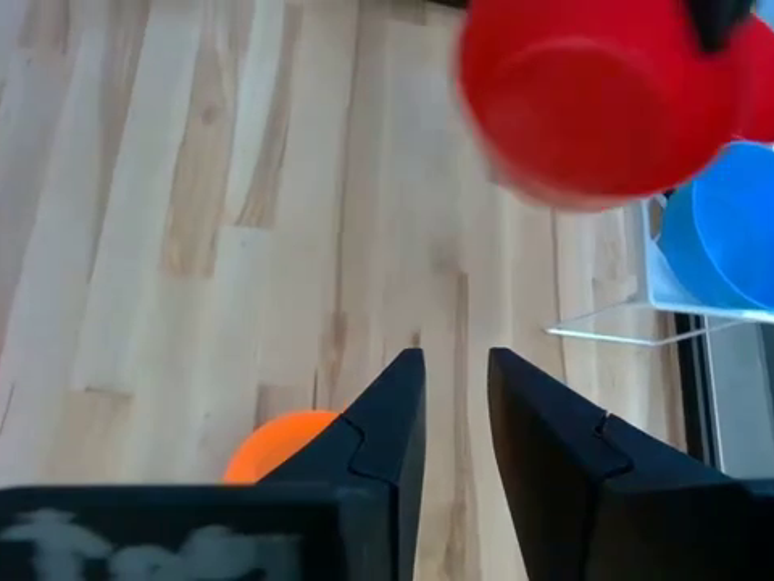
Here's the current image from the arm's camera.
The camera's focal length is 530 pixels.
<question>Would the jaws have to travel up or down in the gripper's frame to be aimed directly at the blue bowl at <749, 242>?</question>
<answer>down</answer>
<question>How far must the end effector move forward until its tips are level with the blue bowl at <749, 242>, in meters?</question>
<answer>0.282</answer>
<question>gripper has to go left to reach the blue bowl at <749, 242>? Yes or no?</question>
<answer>No.</answer>
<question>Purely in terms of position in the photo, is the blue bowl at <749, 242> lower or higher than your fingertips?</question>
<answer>Higher.</answer>
